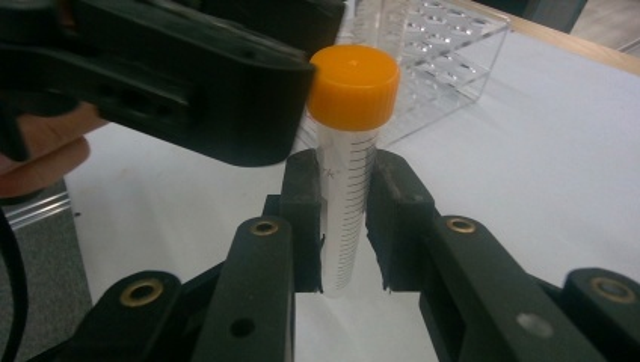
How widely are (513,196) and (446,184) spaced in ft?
0.149

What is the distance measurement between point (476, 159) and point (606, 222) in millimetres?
88

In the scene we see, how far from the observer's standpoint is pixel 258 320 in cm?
4.8

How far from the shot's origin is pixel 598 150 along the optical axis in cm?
25.6

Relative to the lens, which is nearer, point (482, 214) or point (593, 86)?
point (482, 214)

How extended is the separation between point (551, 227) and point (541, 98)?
6.12 inches

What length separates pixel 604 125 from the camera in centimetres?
27.6

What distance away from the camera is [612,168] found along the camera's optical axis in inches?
9.56

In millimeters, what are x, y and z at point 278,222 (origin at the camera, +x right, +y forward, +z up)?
(-9, 72, -9)

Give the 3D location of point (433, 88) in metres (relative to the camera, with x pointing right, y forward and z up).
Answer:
(0.099, 0.283, 0.080)

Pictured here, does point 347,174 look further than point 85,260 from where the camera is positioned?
No

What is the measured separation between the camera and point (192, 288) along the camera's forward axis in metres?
0.065

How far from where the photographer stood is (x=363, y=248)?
0.653 feet

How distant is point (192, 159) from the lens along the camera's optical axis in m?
0.252

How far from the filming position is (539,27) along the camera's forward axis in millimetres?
460

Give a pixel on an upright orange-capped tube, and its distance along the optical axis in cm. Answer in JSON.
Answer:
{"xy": [347, 165], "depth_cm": 7.9}

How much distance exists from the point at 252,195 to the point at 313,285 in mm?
156
